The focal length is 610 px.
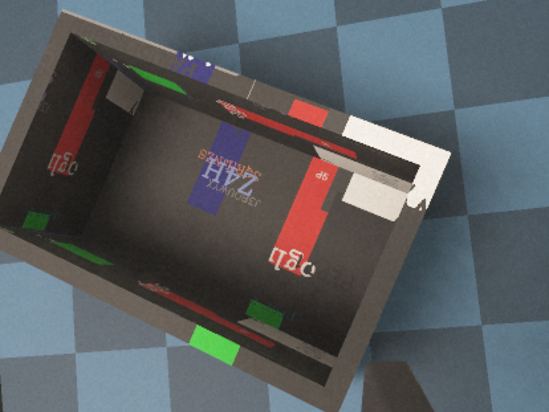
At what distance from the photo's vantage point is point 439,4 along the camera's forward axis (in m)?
0.279

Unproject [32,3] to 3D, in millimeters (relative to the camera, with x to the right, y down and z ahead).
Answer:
(-127, -106, 319)

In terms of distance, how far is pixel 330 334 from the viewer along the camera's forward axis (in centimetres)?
26.7

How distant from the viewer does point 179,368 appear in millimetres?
281

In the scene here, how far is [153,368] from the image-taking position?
0.283 m

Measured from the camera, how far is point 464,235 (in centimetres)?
26.5

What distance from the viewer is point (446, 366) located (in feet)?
0.852

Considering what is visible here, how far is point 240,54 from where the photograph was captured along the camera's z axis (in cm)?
29.4

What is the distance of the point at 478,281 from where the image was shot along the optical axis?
0.859 ft
